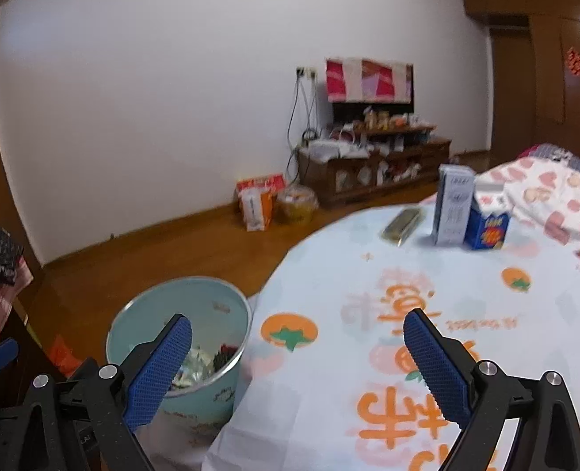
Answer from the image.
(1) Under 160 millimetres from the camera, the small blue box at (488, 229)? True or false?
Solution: False.
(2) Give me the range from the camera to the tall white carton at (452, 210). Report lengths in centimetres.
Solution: 39.2 centimetres.
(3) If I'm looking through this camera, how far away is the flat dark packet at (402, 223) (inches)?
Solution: 18.5 inches.
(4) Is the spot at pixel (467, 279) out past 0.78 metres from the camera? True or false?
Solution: False.
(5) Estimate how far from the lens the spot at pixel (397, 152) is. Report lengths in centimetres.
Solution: 204.3 centimetres.
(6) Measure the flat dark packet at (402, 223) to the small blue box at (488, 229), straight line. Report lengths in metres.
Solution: 0.163 metres.
